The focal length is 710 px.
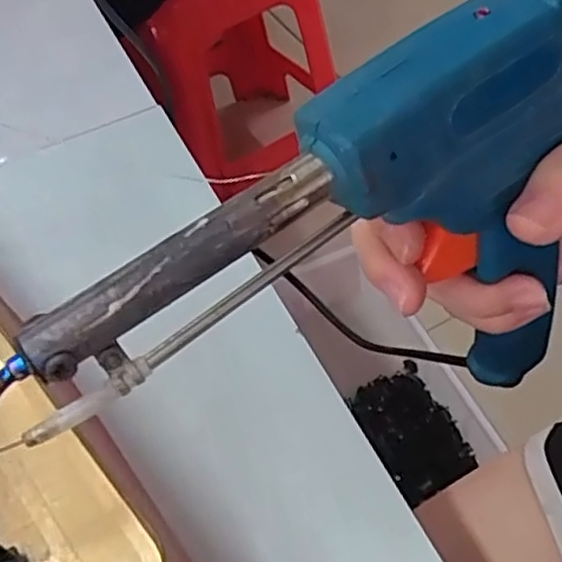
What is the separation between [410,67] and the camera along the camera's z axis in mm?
172

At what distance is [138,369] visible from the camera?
17.4 cm

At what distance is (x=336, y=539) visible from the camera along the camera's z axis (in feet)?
0.762

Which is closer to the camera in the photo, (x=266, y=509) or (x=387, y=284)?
(x=387, y=284)

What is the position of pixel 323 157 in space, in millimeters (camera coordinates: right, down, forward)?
(11, -30, 172)

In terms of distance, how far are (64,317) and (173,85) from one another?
99.6cm

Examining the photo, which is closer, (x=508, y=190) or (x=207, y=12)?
(x=508, y=190)

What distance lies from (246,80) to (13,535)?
4.915 ft

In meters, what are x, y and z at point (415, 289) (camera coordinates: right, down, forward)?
(0.040, 0.002, 0.207)

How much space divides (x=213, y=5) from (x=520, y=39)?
95.4 centimetres

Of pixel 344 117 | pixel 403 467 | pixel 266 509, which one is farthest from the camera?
pixel 403 467

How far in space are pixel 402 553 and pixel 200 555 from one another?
0.208ft

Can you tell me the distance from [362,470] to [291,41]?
1.312 metres

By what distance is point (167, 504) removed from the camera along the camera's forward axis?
236 mm

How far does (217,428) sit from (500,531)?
0.259m

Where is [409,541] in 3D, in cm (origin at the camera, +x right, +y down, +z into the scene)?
(4.2, 8.3, 23.0)

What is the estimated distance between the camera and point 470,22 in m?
0.178

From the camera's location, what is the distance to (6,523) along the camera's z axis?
190 millimetres

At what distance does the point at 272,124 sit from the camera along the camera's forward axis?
5.049ft

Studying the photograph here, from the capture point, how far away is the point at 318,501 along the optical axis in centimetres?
23.8

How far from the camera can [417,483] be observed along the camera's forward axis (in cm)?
97.7

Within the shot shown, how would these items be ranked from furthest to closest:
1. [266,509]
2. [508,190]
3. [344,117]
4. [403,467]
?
[403,467] → [266,509] → [508,190] → [344,117]

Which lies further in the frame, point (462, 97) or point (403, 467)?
point (403, 467)
